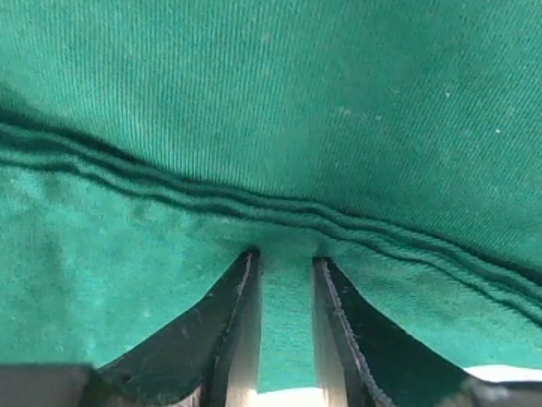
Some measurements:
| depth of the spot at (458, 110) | 4.0 in. |
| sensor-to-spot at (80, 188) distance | 4.7 in. |
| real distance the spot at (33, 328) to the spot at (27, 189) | 2.1 in. |
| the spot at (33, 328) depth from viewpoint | 6.3 in. |
